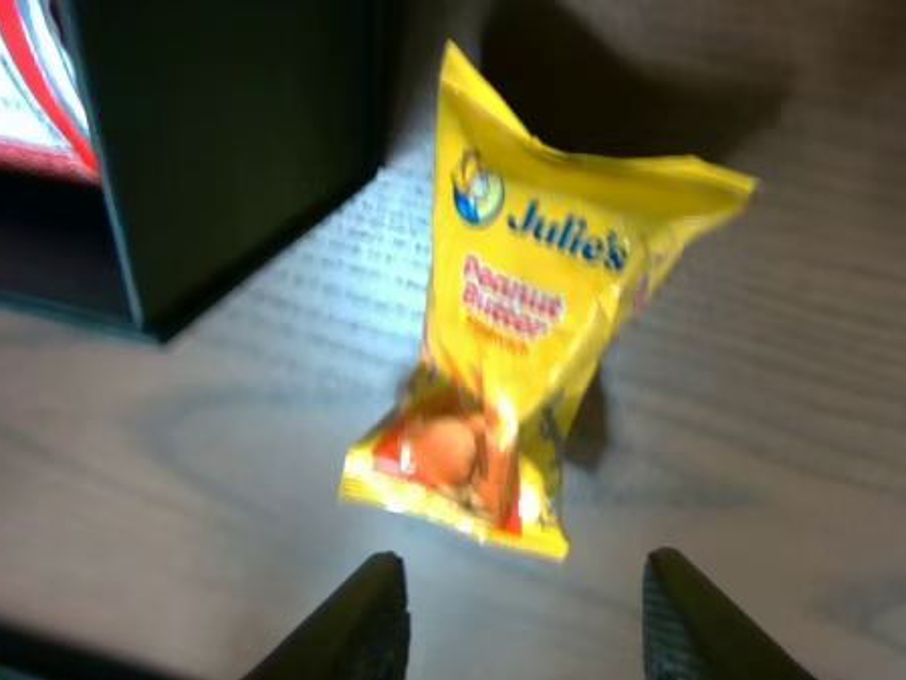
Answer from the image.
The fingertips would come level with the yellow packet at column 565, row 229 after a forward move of 5.1 cm.
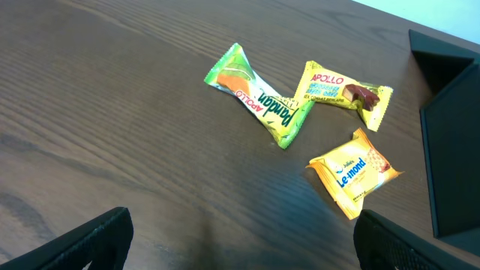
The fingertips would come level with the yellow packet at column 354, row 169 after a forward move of 11.3 cm.
